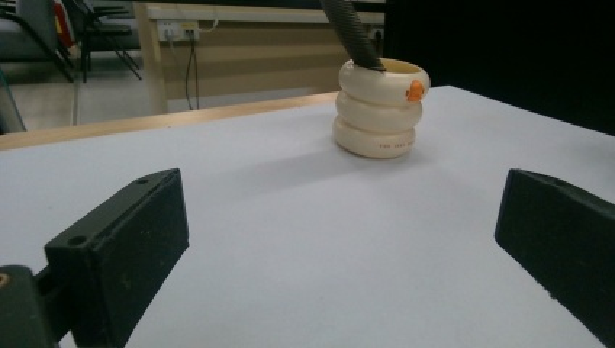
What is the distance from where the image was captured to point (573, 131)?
0.502 m

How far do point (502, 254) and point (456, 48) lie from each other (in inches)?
53.48

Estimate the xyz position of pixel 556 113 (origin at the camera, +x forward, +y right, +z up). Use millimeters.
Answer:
(1124, 897, 218)

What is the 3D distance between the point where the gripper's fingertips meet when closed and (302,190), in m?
0.199

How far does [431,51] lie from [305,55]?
2.205 ft

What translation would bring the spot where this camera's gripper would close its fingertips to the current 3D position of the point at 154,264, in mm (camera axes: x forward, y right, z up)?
(-36, -47, -20)

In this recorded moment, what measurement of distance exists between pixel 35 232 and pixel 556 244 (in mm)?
309

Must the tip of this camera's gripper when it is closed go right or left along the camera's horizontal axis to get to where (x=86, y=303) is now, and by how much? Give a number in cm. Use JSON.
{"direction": "left", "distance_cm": 5.1}

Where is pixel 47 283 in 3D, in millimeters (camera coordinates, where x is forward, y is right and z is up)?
(57, -47, -20)

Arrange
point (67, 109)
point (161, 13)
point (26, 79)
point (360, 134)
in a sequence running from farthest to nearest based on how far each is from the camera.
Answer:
point (26, 79)
point (67, 109)
point (161, 13)
point (360, 134)

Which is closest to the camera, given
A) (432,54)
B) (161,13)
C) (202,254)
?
(202,254)

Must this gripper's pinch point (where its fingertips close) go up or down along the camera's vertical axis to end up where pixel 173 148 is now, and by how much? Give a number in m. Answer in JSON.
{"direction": "up", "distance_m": 0.032}

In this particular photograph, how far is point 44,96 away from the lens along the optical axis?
2403 millimetres

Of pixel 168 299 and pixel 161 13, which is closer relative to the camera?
pixel 168 299

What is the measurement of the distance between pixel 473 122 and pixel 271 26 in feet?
4.406

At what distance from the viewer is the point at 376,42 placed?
1.901 metres

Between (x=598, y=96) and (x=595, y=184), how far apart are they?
0.940 m

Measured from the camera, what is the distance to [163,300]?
19.3 cm

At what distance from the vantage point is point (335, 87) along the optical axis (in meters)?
1.974

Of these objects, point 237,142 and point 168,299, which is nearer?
point 168,299

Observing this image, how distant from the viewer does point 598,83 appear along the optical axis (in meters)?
1.013

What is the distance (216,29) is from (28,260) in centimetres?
147.0

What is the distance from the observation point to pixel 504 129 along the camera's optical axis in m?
0.490

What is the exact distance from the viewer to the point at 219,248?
0.235 m

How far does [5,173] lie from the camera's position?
0.297 metres

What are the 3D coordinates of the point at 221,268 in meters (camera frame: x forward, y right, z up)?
(0.218, -0.060, -0.066)

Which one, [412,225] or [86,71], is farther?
[86,71]
